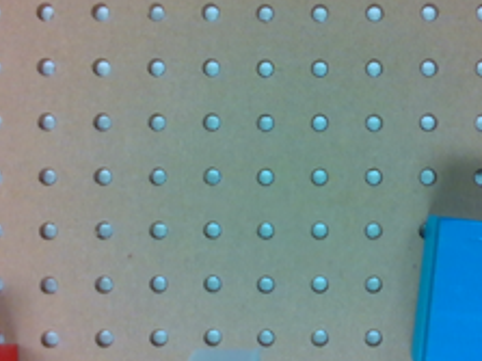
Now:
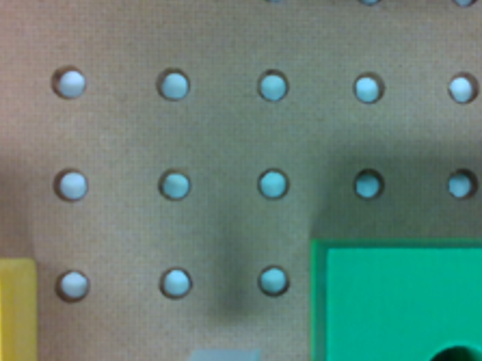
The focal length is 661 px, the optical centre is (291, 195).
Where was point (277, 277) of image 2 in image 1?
out of view
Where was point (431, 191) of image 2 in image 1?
out of view
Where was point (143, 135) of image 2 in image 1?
out of view
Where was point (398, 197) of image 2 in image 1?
out of view
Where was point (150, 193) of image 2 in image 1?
out of view
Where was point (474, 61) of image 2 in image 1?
out of view
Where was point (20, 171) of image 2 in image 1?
out of view
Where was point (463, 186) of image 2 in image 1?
out of view
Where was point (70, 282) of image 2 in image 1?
out of view
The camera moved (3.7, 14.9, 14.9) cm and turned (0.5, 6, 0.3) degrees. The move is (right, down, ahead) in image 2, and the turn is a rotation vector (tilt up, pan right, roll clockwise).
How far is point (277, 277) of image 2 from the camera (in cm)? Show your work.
Match in image 1: out of view, so can't triangulate
Estimated depth ≈ 17.5 cm
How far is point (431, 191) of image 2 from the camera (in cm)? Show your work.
Match in image 1: out of view, so can't triangulate
Estimated depth ≈ 17.6 cm
